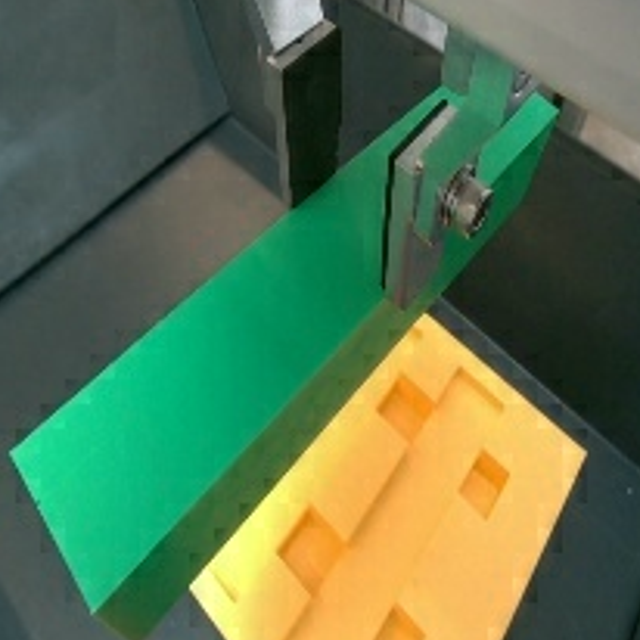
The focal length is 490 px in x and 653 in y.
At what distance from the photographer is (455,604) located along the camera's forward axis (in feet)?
0.956

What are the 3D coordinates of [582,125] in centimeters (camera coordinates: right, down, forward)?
(22.9, -12.7, 41.7)

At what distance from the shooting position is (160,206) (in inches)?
20.26

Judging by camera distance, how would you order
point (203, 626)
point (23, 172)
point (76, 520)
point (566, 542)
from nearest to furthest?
point (76, 520), point (203, 626), point (566, 542), point (23, 172)

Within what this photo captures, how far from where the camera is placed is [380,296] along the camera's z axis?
13.9 centimetres

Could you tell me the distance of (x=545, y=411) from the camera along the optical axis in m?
0.411

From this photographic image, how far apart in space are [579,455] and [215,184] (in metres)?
0.398

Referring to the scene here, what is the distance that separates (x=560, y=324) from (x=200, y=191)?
36.7 centimetres

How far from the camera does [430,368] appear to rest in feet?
1.203

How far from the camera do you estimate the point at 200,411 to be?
0.389ft

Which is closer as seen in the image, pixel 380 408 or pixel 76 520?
pixel 76 520

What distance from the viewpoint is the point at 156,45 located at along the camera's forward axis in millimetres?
533

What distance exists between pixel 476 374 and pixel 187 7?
44.0 centimetres

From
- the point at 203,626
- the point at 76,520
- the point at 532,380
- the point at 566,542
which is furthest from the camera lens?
the point at 532,380

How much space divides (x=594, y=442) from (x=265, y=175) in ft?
1.238

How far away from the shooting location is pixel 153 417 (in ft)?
0.384

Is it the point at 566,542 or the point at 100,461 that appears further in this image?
the point at 566,542

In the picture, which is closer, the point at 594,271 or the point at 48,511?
the point at 48,511

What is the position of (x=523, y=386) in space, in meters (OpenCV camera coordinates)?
(0.180, 0.044, 0.422)

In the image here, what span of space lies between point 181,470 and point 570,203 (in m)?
0.328

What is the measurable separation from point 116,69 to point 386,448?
40.9cm

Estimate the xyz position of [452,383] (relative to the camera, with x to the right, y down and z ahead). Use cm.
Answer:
(10.2, 3.7, 37.2)

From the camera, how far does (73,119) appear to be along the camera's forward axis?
19.21 inches
